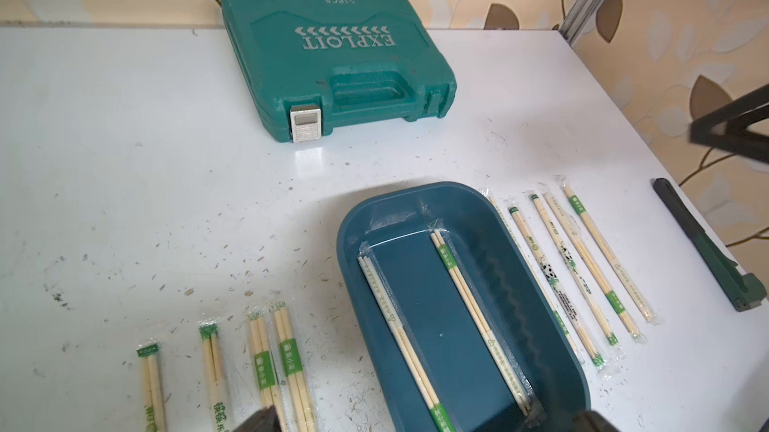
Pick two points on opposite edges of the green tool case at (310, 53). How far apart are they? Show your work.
True size ≈ 23.5 cm
Edges: (240, 66), (428, 34)
Size in pixels = √((428 − 240)² + (66 − 34)²) = 191 px
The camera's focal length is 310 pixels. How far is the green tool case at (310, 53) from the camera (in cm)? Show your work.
Distance from the camera = focal length × true size / size in pixels = 310 × 23.5 / 191 = 38.1 cm
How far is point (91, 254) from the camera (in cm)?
25.0
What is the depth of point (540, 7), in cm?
61.8
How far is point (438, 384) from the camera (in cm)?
28.4
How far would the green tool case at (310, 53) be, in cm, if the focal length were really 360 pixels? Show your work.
Distance from the camera = focal length × true size / size in pixels = 360 × 23.5 / 191 = 44.3 cm
